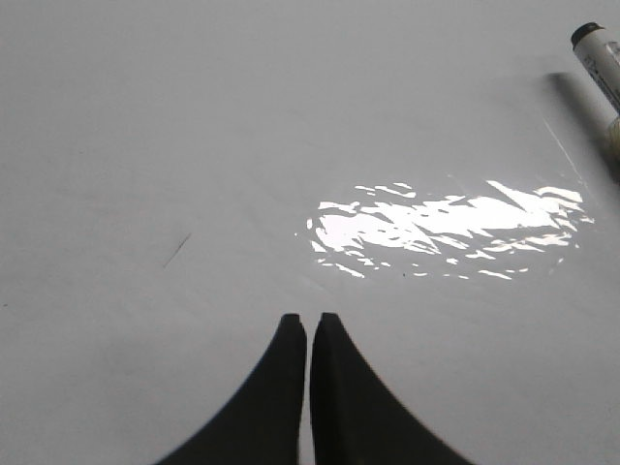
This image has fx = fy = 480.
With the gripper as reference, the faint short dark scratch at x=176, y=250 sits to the left.
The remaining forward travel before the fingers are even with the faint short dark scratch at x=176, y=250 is 3 inches.
